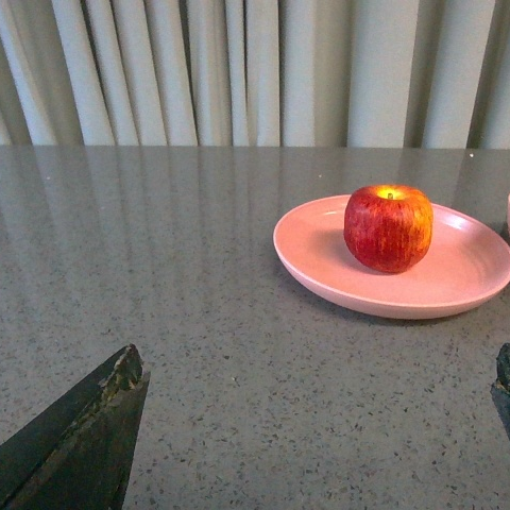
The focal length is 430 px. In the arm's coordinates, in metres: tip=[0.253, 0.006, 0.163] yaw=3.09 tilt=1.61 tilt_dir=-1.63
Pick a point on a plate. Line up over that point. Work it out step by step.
Plate: at (466, 268)
Where the gripper would land: below the image
Gap right in the image ≈ 0.155 m
Gap up in the image ≈ 0.228 m
Image right, in the arm's axes = (cos(yaw), sin(yaw)) = (cos(3.09), sin(3.09)) = (-0.999, 0.052)
Image up, in the arm's axes = (-sin(yaw), cos(yaw)) = (-0.052, -0.999)
Move = gap right × image right + gap up × image up = 0.155 × (-0.999, 0.052) + 0.228 × (-0.052, -0.999) = (-0.167, -0.220) m
Target = tip + move = (0.253, 0.006) + (-0.167, -0.220) = (0.086, -0.214) m
Length of the move = √((-0.167)² + (-0.220)²) = 0.276 m
Lined up already (within 0.02 m)? 0.276 ≥ 0.02, so no
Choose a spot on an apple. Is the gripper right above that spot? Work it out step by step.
Apple: at (388, 217)
Where the gripper would land: below the image
Gap right in the image ≈ 0.078 m
Gap up in the image ≈ 0.213 m
Image right, in the arm's axes = (cos(yaw), sin(yaw)) = (cos(3.09), sin(3.09)) = (-0.999, 0.052)
Image up, in the arm's axes = (-sin(yaw), cos(yaw)) = (-0.052, -0.999)
Move = gap right × image right + gap up × image up = 0.078 × (-0.999, 0.052) + 0.213 × (-0.052, -0.999) = (-0.089, -0.209) m
Target = tip + move = (0.253, 0.006) + (-0.089, -0.209) = (0.164, -0.203) m
Length of the move = √((-0.089)² + (-0.209)²) = 0.227 m
Lined up (within 0.02 m)? 0.227 ≥ 0.02, so no
